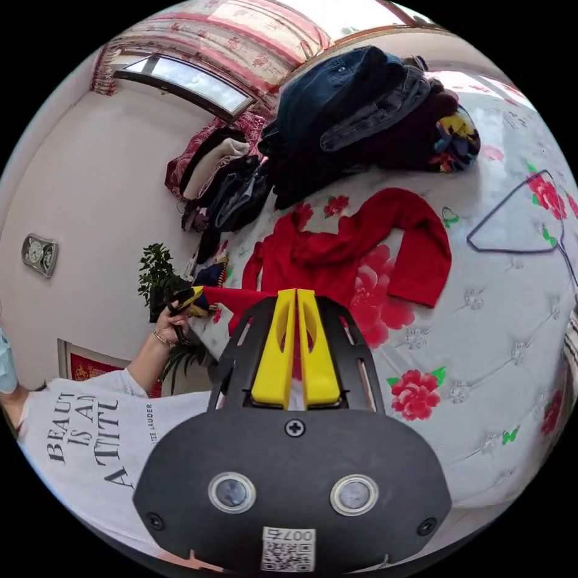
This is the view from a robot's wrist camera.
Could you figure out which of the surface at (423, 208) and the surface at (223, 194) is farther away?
The surface at (223, 194).
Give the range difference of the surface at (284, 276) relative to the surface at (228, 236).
-51.5 cm.
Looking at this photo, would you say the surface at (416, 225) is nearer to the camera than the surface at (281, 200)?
Yes.
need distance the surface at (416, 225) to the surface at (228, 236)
95.3 cm.
